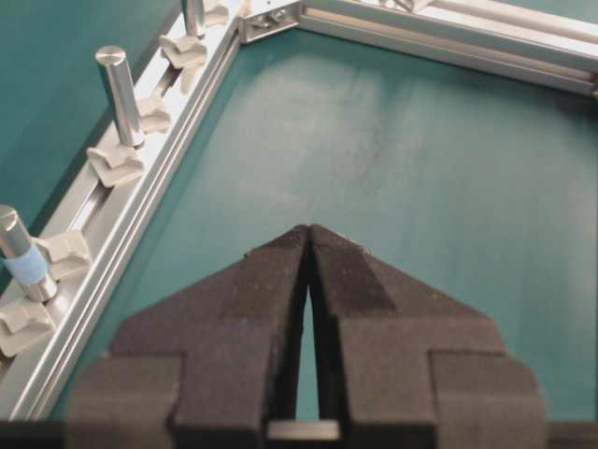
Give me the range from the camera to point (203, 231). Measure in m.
0.288
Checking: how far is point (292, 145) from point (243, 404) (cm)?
25.8
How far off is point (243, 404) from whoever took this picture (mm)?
70
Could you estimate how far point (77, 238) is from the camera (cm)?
24.6
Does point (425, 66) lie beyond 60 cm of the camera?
No.
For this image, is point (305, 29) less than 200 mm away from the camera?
No.
